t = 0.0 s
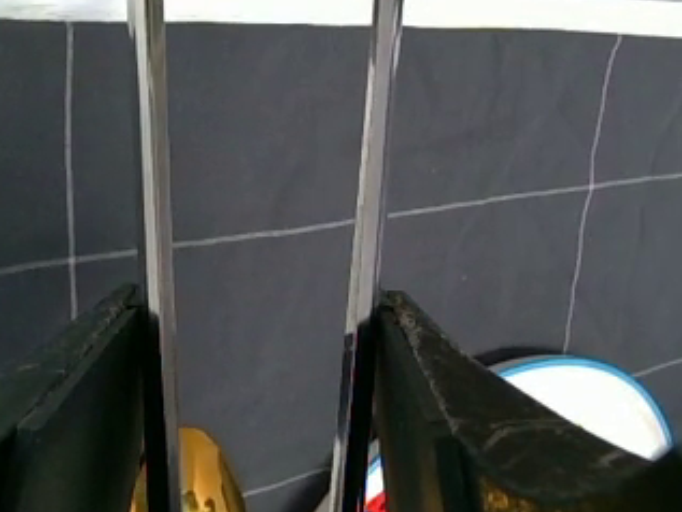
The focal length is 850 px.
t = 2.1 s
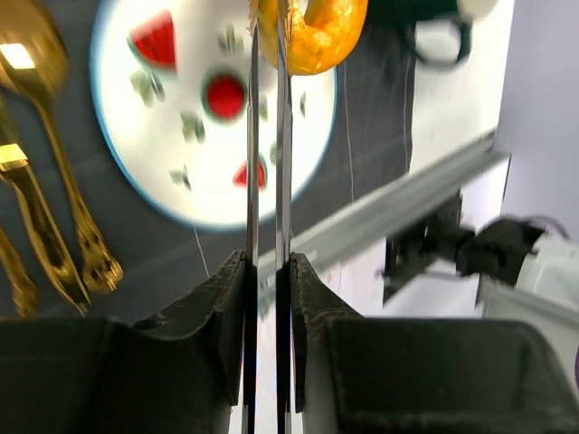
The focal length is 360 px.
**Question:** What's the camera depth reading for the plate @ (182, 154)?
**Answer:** 26.4 cm

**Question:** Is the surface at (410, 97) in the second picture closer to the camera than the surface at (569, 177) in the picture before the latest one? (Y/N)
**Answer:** N

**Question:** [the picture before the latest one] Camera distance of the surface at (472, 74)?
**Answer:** 27.4 cm

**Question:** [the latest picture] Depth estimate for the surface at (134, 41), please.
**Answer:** 22.0 cm

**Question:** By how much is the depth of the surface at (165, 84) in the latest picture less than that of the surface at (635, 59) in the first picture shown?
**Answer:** 7.1 cm

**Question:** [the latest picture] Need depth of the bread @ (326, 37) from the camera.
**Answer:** 20.4 cm

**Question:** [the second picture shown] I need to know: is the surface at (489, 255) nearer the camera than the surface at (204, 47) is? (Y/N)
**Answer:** N

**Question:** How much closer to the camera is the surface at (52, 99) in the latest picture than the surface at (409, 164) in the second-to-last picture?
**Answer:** 6.7 cm

